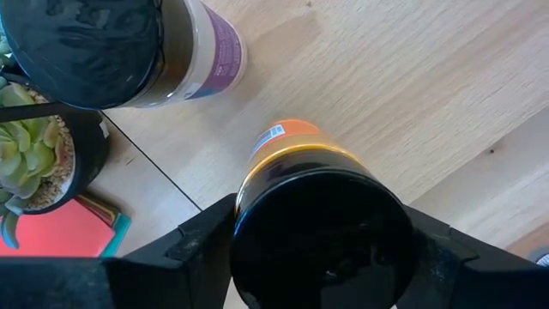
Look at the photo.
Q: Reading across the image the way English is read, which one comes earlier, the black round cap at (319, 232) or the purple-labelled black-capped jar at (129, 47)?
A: the purple-labelled black-capped jar
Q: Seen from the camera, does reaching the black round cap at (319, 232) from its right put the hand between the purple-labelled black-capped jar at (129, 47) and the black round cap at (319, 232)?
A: no
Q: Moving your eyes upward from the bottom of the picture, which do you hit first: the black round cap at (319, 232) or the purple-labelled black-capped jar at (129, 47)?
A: the black round cap
